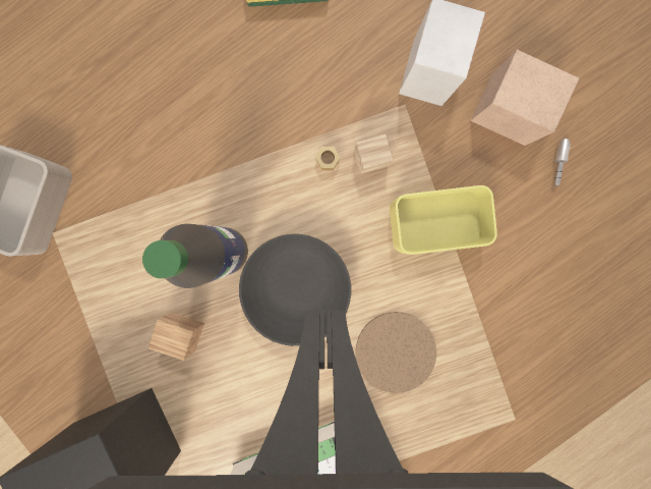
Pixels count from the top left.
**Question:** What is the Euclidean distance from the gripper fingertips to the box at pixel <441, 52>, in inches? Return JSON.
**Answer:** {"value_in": 12.0}

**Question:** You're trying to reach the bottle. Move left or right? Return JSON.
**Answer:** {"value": "left"}

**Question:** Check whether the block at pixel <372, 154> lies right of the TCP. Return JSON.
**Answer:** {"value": true}

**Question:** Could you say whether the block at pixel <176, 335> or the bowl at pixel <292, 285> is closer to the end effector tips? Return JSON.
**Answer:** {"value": "bowl"}

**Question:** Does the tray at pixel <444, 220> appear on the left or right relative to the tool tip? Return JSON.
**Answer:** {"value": "right"}

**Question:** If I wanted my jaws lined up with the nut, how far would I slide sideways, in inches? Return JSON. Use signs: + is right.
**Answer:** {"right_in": 0.3}

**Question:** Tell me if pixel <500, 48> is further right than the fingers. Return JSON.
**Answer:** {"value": true}

